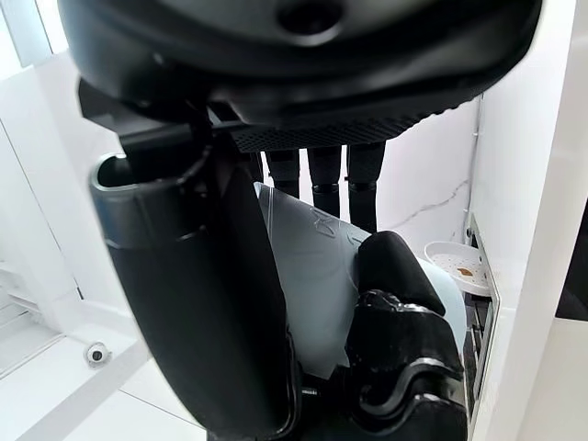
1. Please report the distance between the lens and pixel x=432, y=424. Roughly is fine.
It's 71 millimeters away.
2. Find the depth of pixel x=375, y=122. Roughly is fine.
77 millimeters.
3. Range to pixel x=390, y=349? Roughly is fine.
Approximately 81 millimeters.
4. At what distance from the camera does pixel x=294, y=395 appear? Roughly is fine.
It's 77 millimeters away.
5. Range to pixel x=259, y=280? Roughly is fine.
68 millimeters or so.
